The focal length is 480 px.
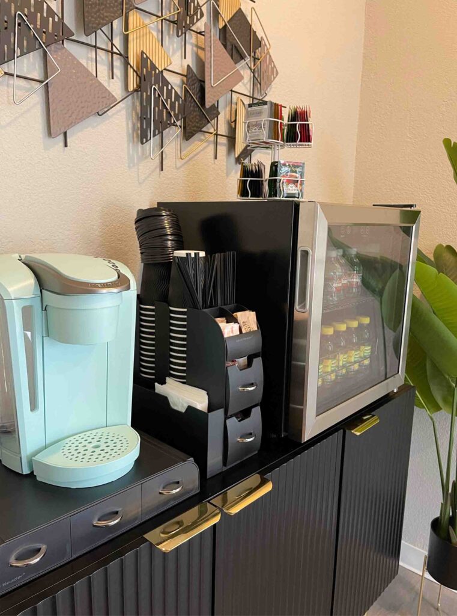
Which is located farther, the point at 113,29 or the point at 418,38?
the point at 418,38

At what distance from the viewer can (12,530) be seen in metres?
0.76

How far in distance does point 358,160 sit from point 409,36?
0.54 meters

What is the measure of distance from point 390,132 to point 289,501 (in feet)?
5.62

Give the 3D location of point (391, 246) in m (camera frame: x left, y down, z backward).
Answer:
(-0.53, -0.20, -1.59)

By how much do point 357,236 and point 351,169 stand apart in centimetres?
106

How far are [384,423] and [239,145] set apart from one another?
106 cm

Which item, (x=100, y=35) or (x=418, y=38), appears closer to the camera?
(x=100, y=35)

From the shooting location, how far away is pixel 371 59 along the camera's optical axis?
2.22m

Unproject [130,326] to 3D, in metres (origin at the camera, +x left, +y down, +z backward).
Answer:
(0.21, 0.04, -1.01)

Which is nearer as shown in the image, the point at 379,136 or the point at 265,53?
the point at 265,53

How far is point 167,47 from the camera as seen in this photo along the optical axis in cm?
143

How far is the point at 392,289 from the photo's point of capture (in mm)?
1651

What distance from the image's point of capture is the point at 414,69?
2088 millimetres

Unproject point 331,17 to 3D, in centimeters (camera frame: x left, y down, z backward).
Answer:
(-43, -122, -204)

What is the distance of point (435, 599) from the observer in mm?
2143

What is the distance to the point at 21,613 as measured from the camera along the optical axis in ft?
2.34

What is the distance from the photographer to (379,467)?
1.59 metres

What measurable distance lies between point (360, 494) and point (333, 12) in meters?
1.91

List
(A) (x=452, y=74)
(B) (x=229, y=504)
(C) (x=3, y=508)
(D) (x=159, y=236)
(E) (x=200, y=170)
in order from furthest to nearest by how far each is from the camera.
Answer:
(A) (x=452, y=74), (E) (x=200, y=170), (D) (x=159, y=236), (B) (x=229, y=504), (C) (x=3, y=508)

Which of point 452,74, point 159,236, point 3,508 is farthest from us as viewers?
point 452,74

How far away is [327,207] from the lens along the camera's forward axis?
115 centimetres

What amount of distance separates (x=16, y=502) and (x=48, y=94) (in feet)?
3.04
